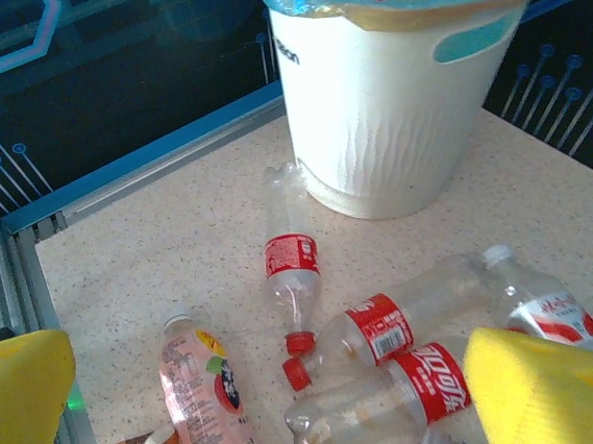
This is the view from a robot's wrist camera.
To keep the part of the bin @ (388, 79) in view, which half of the photo should you cover, the right or left?
left
Taking leftward in the camera view as positive, is the sideways position of the pink bottle @ (202, 399) minus that of the gripper positive or negative?
positive
To push the pink bottle @ (202, 399) off the nearer of the photo's left and right edges, which side of it do I poke, left or right?
right
